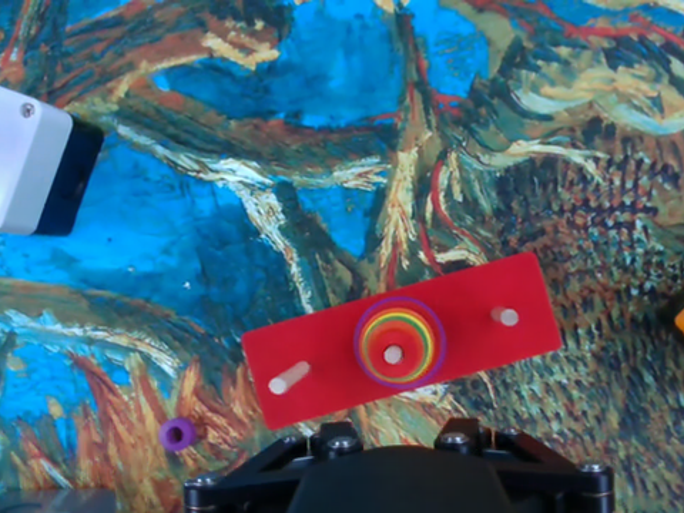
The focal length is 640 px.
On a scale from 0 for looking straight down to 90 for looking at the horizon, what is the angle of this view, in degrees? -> 8°
